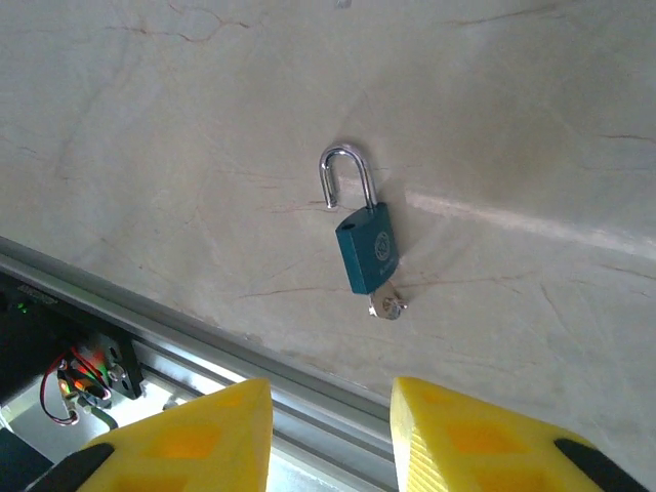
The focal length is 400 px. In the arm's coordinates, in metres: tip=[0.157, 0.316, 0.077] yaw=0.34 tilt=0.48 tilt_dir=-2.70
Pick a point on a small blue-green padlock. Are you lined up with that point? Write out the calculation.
Small blue-green padlock: pixel (365, 235)
Spot straight below the gripper: (418, 257)
Offset right in the picture ≈ -0.014 m
Offset up in the picture ≈ 0.014 m
Picture right, in the arm's axes = (cos(yaw), sin(yaw)) = (cos(0.34), sin(0.34)) = (0.943, 0.333)
Picture up, in the arm's axes = (-sin(yaw), cos(yaw)) = (-0.333, 0.943)
Move = offset right × picture right + offset up × picture up = -0.014 × (0.943, 0.333) + 0.014 × (-0.333, 0.943) = (-0.018, 0.009) m
New position = tip + move = (0.157, 0.316) + (-0.018, 0.009) = (0.139, 0.325) m
Distance to move = √((-0.018)² + 0.009²) = 0.02012 m
Lined up (within 0.02 m)? 0.02012 ≥ 0.02, so no
